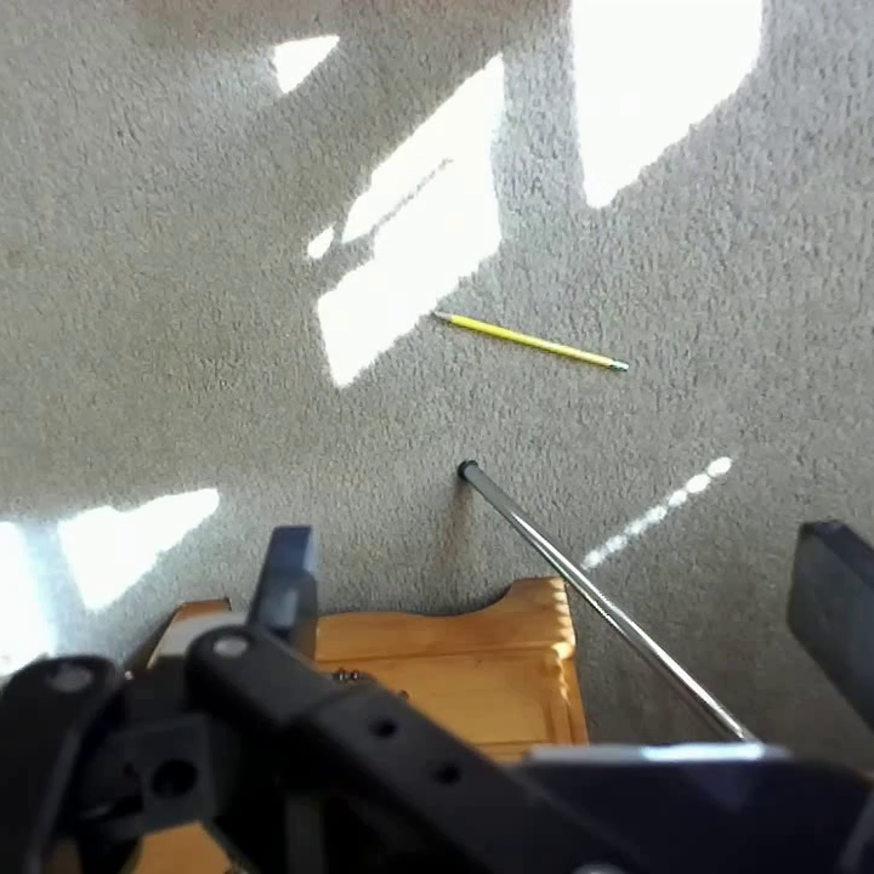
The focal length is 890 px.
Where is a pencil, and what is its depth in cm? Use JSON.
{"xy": [527, 340], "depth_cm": 74.9}
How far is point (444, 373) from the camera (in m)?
0.77
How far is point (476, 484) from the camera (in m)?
0.79
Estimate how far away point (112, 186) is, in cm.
73.9
